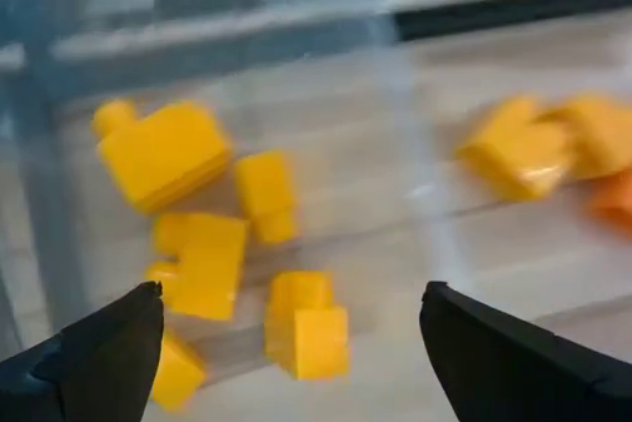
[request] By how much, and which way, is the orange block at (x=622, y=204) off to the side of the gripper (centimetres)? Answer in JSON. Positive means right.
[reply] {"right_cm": 25}
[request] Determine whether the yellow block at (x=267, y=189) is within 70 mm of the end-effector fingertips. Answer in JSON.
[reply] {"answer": false}
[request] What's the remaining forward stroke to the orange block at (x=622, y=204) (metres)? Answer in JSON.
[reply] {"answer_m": 0.18}
